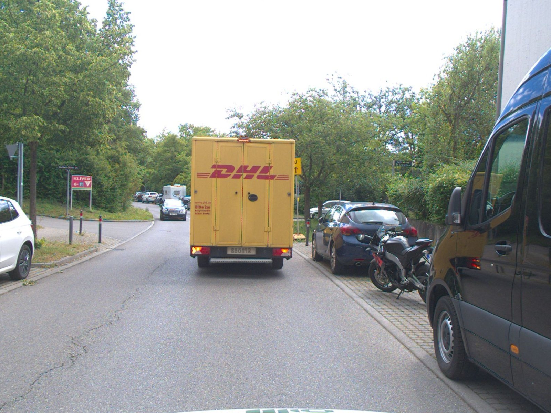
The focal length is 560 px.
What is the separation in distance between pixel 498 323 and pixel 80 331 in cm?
450

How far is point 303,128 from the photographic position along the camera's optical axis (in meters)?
23.3

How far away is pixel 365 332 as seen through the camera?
21.8 ft

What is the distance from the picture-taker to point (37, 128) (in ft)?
38.2

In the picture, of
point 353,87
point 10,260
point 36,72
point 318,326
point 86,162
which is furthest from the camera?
point 353,87

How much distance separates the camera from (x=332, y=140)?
24265 millimetres

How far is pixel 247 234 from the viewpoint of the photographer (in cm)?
1091

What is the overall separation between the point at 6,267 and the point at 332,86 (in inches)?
1804

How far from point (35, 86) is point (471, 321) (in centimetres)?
1218

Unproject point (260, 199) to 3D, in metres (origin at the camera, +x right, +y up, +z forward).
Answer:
(-0.29, 0.13, 10.92)

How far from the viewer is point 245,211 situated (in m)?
10.9

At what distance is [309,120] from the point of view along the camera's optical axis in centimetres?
2483

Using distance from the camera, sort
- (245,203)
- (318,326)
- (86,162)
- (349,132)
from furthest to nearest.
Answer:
(86,162) > (349,132) > (245,203) > (318,326)

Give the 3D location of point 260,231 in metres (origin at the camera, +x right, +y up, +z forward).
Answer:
(-0.29, -0.47, 10.97)

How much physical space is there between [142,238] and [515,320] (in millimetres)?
19102

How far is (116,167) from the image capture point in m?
36.1

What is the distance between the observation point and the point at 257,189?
36.0 ft

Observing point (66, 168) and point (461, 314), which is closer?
point (461, 314)

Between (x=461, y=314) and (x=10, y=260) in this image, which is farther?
(x=10, y=260)

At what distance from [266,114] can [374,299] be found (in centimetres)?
1609

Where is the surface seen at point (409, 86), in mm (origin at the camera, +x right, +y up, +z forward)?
(11597, 9870, 48433)

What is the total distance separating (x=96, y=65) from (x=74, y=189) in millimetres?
21263

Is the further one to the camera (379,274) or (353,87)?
(353,87)
